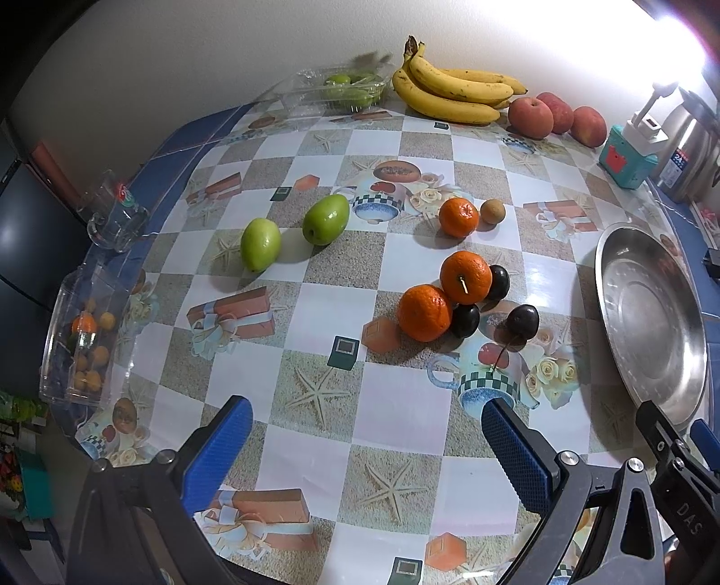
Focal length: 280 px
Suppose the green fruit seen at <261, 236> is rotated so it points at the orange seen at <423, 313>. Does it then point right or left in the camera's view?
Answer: right
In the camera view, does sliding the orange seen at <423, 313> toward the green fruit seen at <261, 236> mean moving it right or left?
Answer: left
